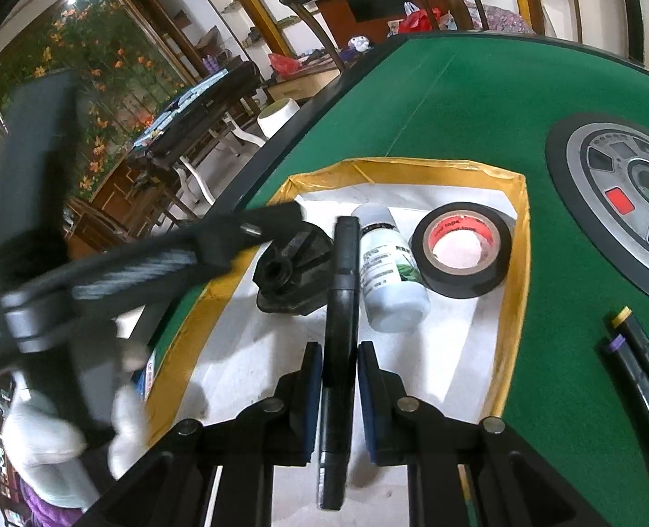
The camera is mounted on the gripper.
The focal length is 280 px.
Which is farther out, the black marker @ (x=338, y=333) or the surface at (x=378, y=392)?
The black marker @ (x=338, y=333), I'd say.
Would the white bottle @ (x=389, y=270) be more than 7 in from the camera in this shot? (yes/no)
No
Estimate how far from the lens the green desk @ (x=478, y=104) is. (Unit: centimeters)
Approximately 24 cm.
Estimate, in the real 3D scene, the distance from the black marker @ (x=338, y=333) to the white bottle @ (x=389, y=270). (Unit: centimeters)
Estimated: 4 cm.
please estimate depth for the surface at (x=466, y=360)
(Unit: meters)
It's 0.13 m away.
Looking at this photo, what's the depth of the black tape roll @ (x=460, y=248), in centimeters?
Its depth is about 16 cm.
